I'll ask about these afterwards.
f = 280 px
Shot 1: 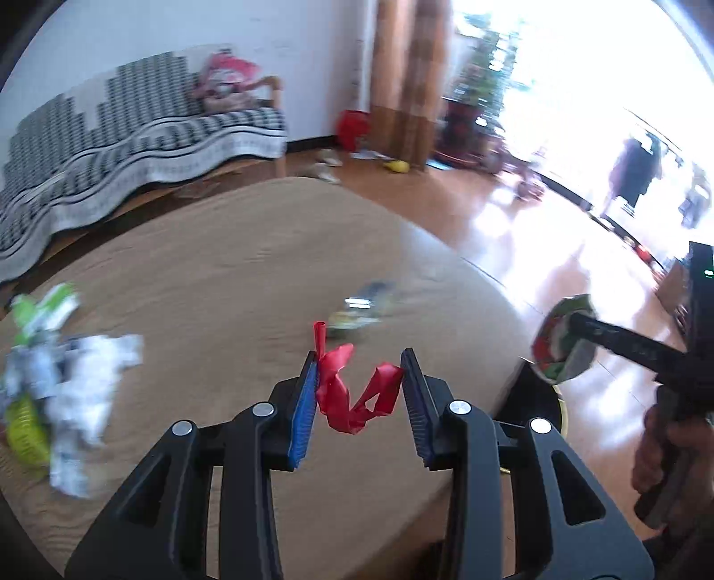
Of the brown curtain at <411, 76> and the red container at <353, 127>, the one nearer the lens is the brown curtain.
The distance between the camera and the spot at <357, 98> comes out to 2.0 m.
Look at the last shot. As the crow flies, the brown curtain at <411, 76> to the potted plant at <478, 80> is 0.7 m.
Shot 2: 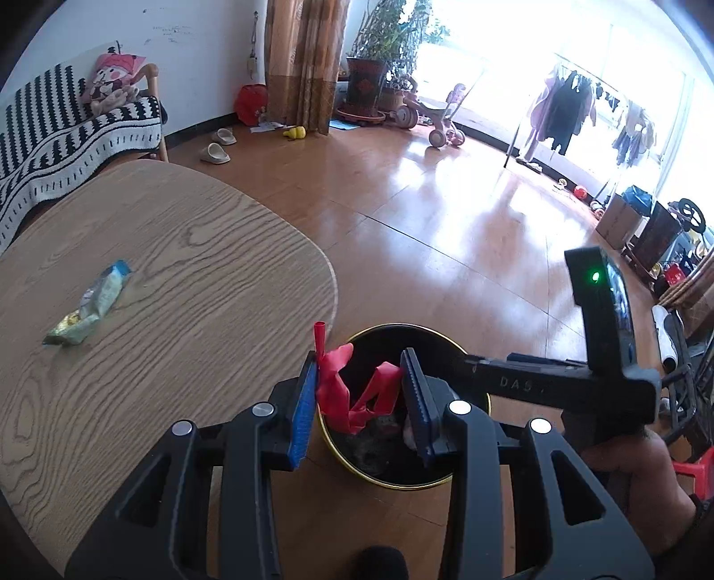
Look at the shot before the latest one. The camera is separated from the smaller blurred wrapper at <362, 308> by 0.3 m.
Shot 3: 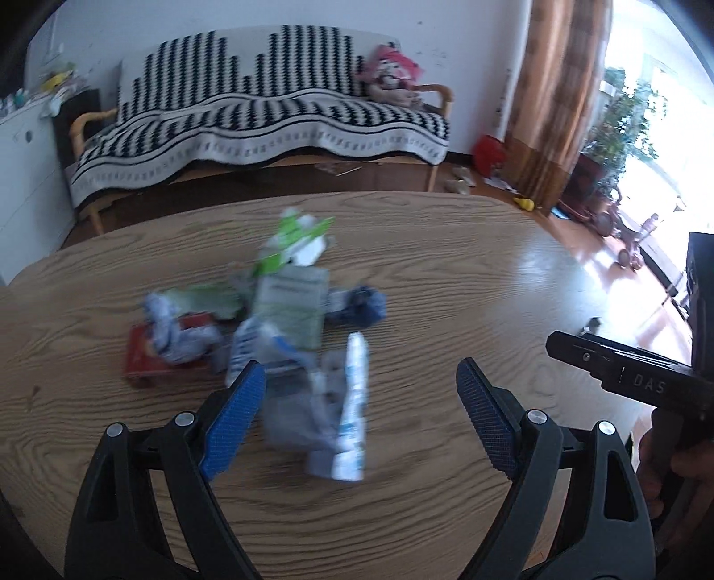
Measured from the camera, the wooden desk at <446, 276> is 0.3 m away.
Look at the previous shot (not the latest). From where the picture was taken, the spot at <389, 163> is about 1.5 m away.
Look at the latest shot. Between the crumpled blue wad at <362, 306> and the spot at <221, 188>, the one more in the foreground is the crumpled blue wad at <362, 306>.
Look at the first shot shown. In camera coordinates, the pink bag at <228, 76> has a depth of 1.0 m.
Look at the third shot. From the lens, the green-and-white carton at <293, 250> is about 0.2 m away.
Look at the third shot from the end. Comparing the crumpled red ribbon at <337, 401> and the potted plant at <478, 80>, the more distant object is the potted plant.
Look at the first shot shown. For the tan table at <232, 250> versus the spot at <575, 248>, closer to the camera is the tan table at <232, 250>.
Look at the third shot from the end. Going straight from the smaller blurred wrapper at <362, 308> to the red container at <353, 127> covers 2.2 m.
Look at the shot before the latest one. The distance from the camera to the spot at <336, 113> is 2.0 m.
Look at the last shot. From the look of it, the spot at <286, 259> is 0.2 m from the camera.
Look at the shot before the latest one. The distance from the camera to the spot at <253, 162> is 1.3 m.
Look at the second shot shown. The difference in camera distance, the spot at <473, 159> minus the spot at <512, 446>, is 1.8 m.
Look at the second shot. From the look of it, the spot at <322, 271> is 0.2 m from the camera.
